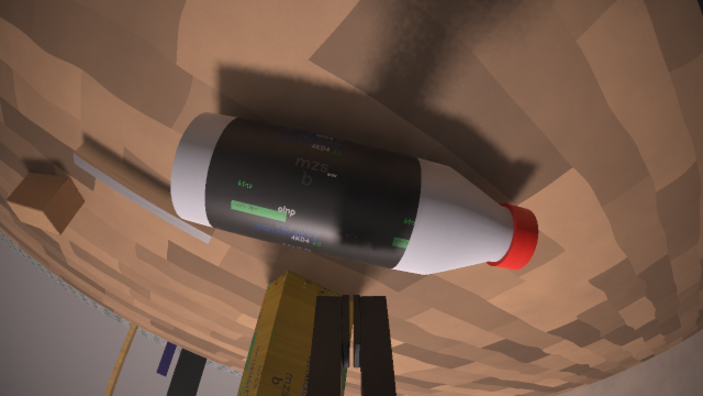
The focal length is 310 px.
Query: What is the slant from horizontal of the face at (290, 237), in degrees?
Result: 4
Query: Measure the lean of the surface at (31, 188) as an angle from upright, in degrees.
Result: 0
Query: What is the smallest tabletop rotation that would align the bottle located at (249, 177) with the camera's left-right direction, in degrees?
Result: 12
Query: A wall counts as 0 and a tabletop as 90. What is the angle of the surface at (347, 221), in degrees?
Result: 62
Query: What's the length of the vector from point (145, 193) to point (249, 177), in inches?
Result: 4
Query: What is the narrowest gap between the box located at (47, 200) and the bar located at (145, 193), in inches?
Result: 2
